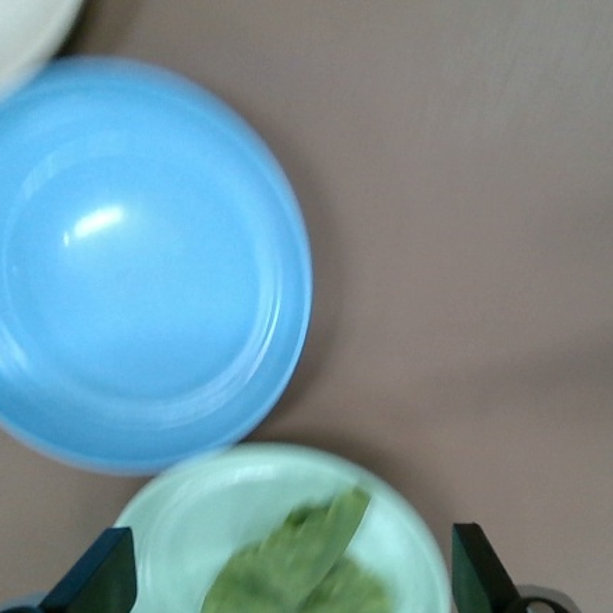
From the fingertips, how far forward (along the gripper axis) is the pale green plate at [181, 535]? I need it in centimeters. Round it. Approximately 14 cm.
What's the lateral misalignment of the pale green plate at [181, 535] relative to the jaws? I need it in centimeters. Round it. Looks like 7 cm to the left.
In a straight line, how far is the lettuce at [300, 601] from the fingertips? I need it in centimeters. Round it. 17 cm in a straight line.
